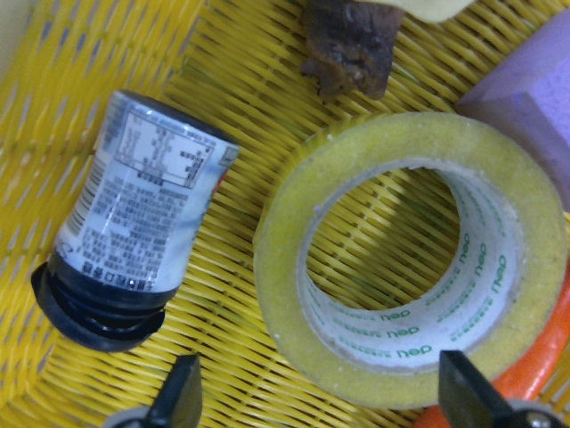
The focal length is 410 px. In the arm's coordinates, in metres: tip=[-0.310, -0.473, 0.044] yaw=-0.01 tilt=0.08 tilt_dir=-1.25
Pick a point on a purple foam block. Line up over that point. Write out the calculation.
Purple foam block: at (523, 98)
Going straight down, the gripper lands at: (316, 359)
Error right in the picture ~ 0.071 m
Error up in the picture ~ 0.097 m
Picture right, in the arm's axes = (cos(yaw), sin(yaw)) = (cos(-0.01), sin(-0.01)) = (1.000, -0.010)
Picture up, in the arm's axes = (-sin(yaw), cos(yaw)) = (0.010, 1.000)
Move = error right * picture right + error up * picture up = 0.071 * (1.000, -0.010) + 0.097 * (0.010, 1.000) = (0.072, 0.096) m
New position = tip + move = (-0.310, -0.473) + (0.072, 0.096) = (-0.238, -0.377) m
Length of the move = sqrt(0.072**2 + 0.096**2) = 0.120 m
Lined up already (within 0.02 m)? 0.120 >= 0.02, so no
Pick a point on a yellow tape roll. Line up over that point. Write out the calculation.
Yellow tape roll: at (487, 308)
Going straight down, the gripper lands at: (316, 359)
Error right in the picture ~ 0.072 m
Error up in the picture ~ 0.015 m
Picture right, in the arm's axes = (cos(yaw), sin(yaw)) = (cos(-0.01), sin(-0.01)) = (1.000, -0.010)
Picture up, in the arm's axes = (-sin(yaw), cos(yaw)) = (0.010, 1.000)
Move = error right * picture right + error up * picture up = 0.072 * (1.000, -0.010) + 0.015 * (0.010, 1.000) = (0.072, 0.014) m
New position = tip + move = (-0.310, -0.473) + (0.072, 0.014) = (-0.238, -0.459) m
Length of the move = sqrt(0.072**2 + 0.014**2) = 0.073 m
Lined up already (within 0.02 m)? 0.073 >= 0.02, so no
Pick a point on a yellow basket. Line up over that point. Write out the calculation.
Yellow basket: at (223, 60)
Going straight down, the gripper lands at: (316, 359)
Error right in the picture ~ -0.036 m
Error up in the picture ~ 0.120 m
Picture right, in the arm's axes = (cos(yaw), sin(yaw)) = (cos(-0.01), sin(-0.01)) = (1.000, -0.010)
Picture up, in the arm's axes = (-sin(yaw), cos(yaw)) = (0.010, 1.000)
Move = error right * picture right + error up * picture up = -0.036 * (1.000, -0.010) + 0.120 * (0.010, 1.000) = (-0.035, 0.120) m
New position = tip + move = (-0.310, -0.473) + (-0.035, 0.120) = (-0.345, -0.353) m
Length of the move = sqrt((-0.035)**2 + 0.120**2) = 0.125 m
Lined up already (within 0.02 m)? 0.125 >= 0.02, so no
